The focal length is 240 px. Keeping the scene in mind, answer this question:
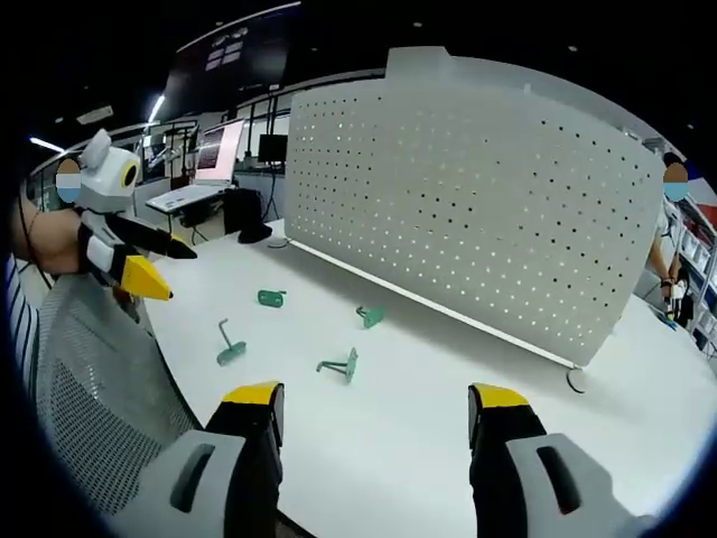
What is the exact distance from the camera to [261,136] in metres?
2.227

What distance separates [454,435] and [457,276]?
0.772ft

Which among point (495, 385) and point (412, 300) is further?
point (412, 300)

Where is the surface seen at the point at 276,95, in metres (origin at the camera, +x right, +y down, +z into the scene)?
(-2.097, -3.902, 3.735)

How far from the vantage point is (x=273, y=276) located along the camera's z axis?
0.428 meters

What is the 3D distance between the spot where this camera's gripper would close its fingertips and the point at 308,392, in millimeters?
148

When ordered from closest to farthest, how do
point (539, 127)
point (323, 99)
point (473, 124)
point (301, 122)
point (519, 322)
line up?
point (539, 127) → point (473, 124) → point (519, 322) → point (323, 99) → point (301, 122)

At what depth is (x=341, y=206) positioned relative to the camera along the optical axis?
17.32 inches

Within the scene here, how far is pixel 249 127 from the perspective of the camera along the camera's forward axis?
4.253 meters

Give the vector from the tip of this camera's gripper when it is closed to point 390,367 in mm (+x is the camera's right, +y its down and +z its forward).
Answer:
(11, 58, 150)

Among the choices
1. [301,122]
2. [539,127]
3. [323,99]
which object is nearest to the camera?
[539,127]

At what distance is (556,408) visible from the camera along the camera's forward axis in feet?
0.692

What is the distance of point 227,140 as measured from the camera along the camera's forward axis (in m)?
0.609

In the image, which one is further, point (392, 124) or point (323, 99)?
point (323, 99)

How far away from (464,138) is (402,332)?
29.4 cm

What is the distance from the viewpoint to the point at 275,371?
0.244 metres

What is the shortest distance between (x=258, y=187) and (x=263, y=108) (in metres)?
3.427

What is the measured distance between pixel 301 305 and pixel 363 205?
20.2 cm

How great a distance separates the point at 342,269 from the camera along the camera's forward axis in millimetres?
481

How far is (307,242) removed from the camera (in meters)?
0.532

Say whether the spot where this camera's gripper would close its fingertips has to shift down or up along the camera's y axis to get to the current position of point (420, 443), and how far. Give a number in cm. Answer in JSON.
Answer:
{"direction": "down", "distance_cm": 11.1}

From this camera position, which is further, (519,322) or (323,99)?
(323,99)

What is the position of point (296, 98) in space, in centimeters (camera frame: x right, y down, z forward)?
(-17.2, -40.0, 40.4)

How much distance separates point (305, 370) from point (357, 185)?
314 millimetres

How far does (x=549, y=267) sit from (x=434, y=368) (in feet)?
0.702

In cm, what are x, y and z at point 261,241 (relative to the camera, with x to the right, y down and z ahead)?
(-28.7, -8.8, 56.2)

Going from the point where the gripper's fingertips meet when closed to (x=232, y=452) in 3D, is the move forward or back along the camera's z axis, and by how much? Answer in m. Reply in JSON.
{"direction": "back", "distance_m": 0.079}
